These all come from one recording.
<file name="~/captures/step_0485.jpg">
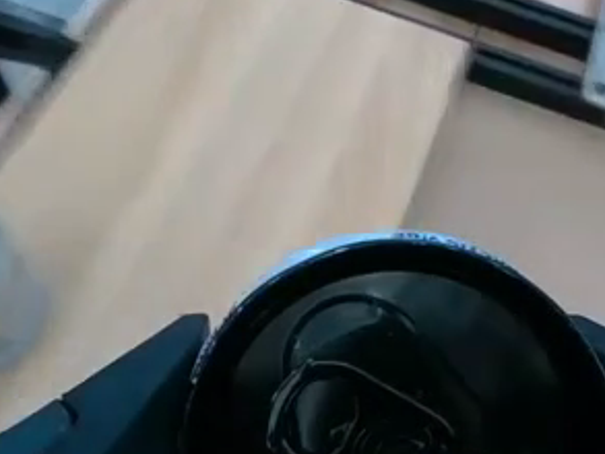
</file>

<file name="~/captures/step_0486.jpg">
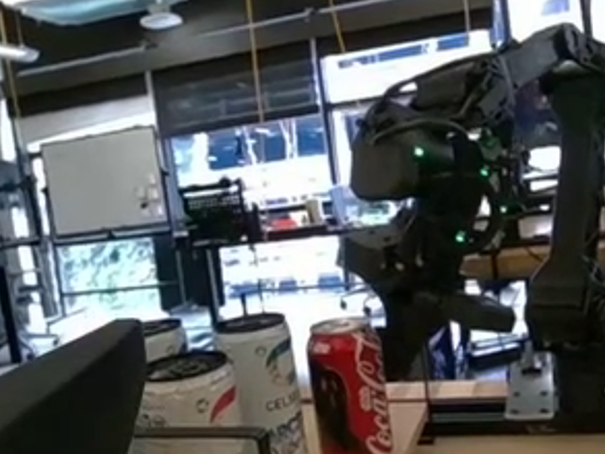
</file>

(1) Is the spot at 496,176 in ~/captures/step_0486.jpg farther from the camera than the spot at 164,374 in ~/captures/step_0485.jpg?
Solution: Yes
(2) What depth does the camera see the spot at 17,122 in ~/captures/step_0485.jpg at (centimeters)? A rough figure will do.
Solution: 35 cm
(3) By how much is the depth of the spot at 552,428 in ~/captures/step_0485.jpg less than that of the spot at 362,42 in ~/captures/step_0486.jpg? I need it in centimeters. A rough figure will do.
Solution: 486 cm
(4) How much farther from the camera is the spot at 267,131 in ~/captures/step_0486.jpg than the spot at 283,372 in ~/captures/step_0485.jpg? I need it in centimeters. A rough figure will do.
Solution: 498 cm
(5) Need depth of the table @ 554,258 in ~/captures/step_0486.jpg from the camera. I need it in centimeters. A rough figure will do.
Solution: 66 cm
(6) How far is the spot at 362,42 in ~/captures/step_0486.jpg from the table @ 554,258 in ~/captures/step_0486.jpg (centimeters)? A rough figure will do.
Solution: 451 cm
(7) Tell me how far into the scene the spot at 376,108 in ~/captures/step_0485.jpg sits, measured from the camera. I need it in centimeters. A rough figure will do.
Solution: 37 cm
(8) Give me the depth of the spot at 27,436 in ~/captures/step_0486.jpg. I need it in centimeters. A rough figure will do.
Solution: 7 cm
